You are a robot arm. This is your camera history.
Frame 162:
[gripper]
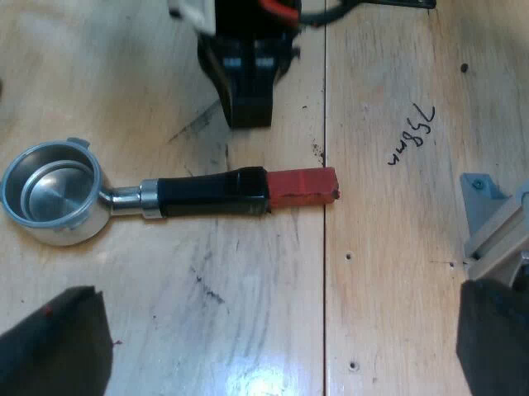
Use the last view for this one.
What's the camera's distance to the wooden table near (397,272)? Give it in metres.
About 0.329 m
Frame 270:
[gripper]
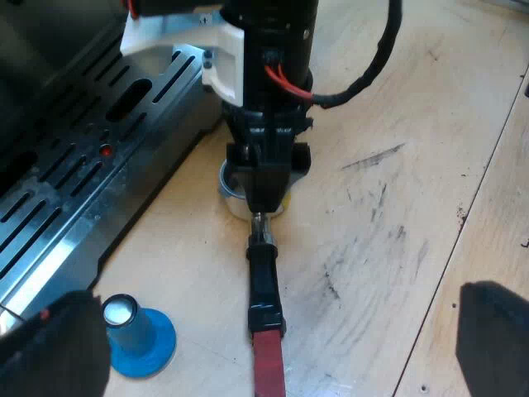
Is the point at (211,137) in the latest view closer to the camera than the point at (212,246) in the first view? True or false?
False
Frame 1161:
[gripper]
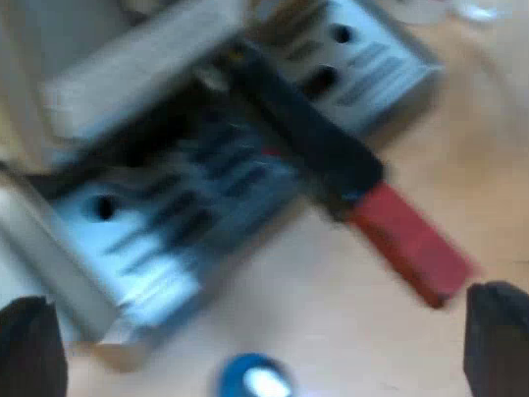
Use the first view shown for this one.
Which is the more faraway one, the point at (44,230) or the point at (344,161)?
The point at (344,161)
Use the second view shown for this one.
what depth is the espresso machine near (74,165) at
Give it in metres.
About 0.403 m
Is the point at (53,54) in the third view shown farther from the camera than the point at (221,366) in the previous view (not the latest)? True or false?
False
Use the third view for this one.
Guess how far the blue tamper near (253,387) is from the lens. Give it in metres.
About 0.364 m
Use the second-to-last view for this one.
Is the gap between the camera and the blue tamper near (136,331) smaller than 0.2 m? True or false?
False
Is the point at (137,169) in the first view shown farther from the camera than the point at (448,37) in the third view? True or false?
False
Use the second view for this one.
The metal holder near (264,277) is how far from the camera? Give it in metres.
About 0.381 m
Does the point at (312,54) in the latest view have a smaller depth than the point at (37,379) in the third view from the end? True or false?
False
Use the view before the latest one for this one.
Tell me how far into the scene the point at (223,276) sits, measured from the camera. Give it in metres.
About 0.408 m
